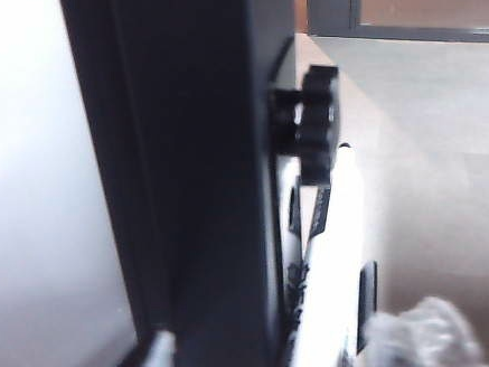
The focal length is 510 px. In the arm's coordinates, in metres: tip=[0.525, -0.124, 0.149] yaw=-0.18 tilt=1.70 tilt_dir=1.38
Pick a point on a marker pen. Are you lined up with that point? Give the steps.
Marker pen: pixel (329, 259)
Where the gripper would land if lowered straight down: (271, 330)
Offset right in the picture ≈ 0.011 m
Offset up in the picture ≈ 0.029 m
Picture right, in the arm's axes = (cos(yaw), sin(yaw)) = (cos(-0.18), sin(-0.18)) = (0.984, -0.179)
Picture up, in the arm's axes = (-sin(yaw), cos(yaw)) = (0.179, 0.984)
Move = offset right × picture right + offset up × picture up = 0.011 × (0.984, -0.179) + 0.029 × (0.179, 0.984) = (0.016, 0.027) m
New position = tip + move = (0.525, -0.124) + (0.016, 0.027) = (0.541, -0.097) m
Distance to move = √(0.016² + 0.027²) = 0.031 m
Lined up (within 0.02 m)? 0.031 ≥ 0.02, so no
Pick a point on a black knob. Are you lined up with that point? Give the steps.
Black knob: pixel (314, 120)
Where the gripper would land if lowered straight down: (271, 330)
Offset right in the picture ≈ 0.008 m
Offset up in the picture ≈ 0.011 m
Picture right, in the arm's axes = (cos(yaw), sin(yaw)) = (cos(-0.18), sin(-0.18)) = (0.984, -0.179)
Picture up, in the arm's axes = (-sin(yaw), cos(yaw)) = (0.179, 0.984)
Move = offset right × picture right + offset up × picture up = 0.008 × (0.984, -0.179) + 0.011 × (0.179, 0.984) = (0.010, 0.009) m
New position = tip + move = (0.525, -0.124) + (0.010, 0.009) = (0.535, -0.115) m
Distance to move = √(0.010² + 0.009²) = 0.013 m
Lined up (within 0.02 m)? 0.013 < 0.02, so yes
